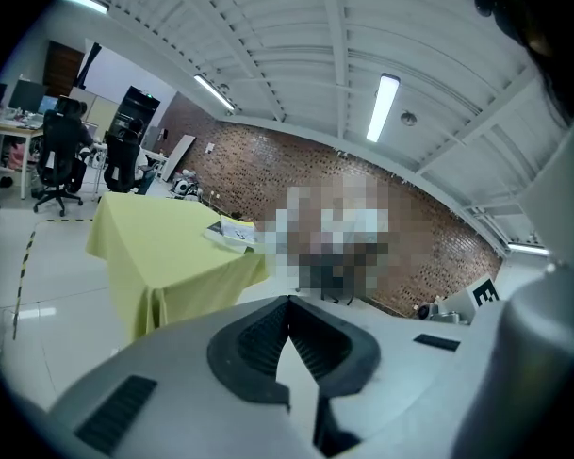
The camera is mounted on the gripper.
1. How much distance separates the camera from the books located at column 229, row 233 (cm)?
55.9 cm
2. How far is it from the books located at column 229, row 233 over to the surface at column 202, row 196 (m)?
3.727 m
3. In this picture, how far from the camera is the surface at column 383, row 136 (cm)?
210.1 cm
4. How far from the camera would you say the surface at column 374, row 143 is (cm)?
245.9 cm
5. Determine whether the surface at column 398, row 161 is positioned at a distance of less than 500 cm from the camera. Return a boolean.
True
